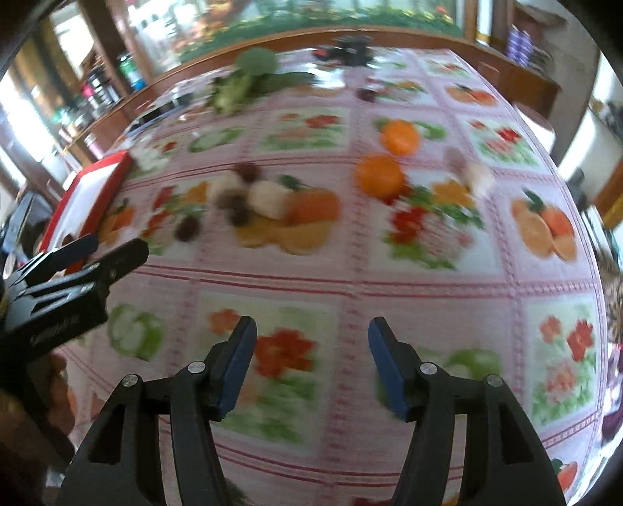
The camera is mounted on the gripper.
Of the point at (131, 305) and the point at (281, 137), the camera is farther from the point at (281, 137).
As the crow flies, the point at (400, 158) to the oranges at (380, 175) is 6.0 centimeters.
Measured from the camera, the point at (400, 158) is 19.8 centimeters away.
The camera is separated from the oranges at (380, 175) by 16.1 centimeters.
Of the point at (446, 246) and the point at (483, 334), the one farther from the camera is the point at (446, 246).
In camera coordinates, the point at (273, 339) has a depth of 14.4 centimeters.
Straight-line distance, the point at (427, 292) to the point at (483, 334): 5.0 centimeters.
